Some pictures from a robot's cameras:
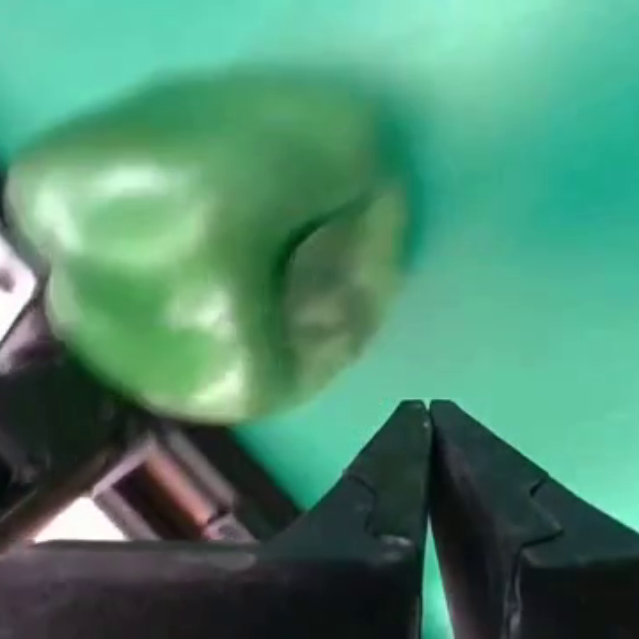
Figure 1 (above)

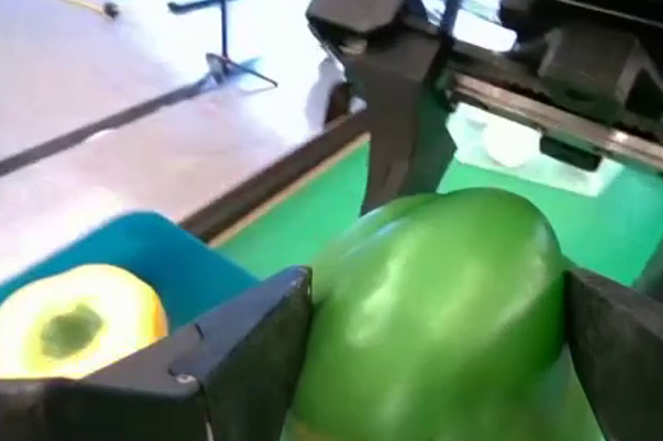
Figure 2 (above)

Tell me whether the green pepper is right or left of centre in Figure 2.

right

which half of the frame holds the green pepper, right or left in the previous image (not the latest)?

left

